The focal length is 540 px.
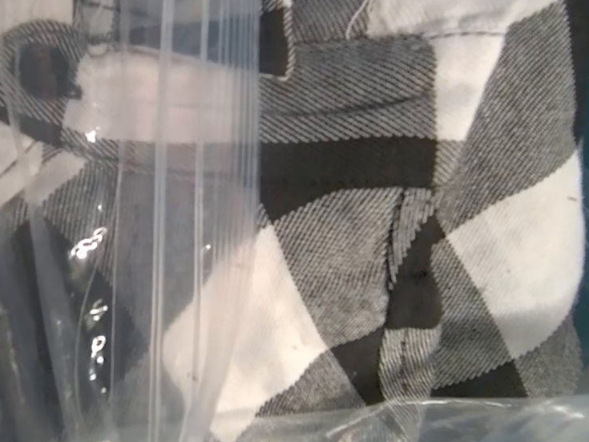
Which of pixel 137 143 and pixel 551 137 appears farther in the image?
pixel 551 137

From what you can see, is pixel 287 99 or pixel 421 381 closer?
pixel 287 99

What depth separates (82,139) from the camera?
0.12 meters

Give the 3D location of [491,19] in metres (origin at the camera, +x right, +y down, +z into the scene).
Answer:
(0.045, -0.045, 0.135)

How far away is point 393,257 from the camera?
0.15 meters

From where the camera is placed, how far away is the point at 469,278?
16.4 cm

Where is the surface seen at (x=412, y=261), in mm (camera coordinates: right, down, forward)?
(29, 9, 157)

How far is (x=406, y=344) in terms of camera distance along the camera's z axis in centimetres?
16.7

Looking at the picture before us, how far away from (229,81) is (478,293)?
0.293 feet

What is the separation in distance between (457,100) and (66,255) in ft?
0.34

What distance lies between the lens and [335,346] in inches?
6.21

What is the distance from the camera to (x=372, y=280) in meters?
0.15

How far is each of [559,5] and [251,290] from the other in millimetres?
99

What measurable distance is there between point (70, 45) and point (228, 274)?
2.66 inches

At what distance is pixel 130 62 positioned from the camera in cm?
12.2

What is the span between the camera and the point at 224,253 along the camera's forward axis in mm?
139

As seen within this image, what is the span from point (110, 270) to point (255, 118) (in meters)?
0.05

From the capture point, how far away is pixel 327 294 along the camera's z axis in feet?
0.50

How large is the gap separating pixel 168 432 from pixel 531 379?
0.11 metres

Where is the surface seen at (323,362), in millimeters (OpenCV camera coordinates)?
(6, 35, 158)
